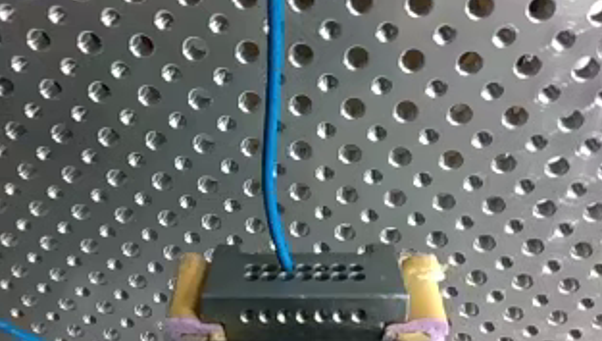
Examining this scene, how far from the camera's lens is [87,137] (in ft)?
0.792

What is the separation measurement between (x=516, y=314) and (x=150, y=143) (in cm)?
18.5

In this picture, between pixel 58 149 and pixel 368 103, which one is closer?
pixel 368 103

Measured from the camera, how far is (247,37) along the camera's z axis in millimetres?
212

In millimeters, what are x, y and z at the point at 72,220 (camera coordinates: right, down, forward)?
(-105, 23, 266)

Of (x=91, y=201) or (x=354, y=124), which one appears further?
(x=91, y=201)

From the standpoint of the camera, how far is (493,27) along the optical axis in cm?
20.1

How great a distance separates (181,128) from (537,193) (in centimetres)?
14.6

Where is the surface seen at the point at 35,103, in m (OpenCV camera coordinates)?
(-0.107, -0.027, 0.235)

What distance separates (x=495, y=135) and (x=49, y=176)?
0.188 metres

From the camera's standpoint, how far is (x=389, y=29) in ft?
0.684

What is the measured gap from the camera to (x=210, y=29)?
0.694 feet

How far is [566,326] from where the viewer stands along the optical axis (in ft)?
0.883

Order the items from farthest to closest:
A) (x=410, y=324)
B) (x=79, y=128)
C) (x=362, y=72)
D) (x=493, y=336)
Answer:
(x=493, y=336) → (x=79, y=128) → (x=362, y=72) → (x=410, y=324)

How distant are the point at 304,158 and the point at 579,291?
0.137 meters

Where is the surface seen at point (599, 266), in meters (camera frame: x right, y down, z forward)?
(0.130, 0.042, 0.254)

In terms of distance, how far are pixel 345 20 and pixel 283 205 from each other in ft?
0.276

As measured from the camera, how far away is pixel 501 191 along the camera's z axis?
235mm

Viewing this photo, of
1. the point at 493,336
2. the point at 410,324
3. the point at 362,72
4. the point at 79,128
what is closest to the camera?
the point at 410,324

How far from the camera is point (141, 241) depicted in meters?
0.268

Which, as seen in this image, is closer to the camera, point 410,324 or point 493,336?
point 410,324

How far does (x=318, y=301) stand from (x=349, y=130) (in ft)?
0.407

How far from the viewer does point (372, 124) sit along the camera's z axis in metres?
0.225
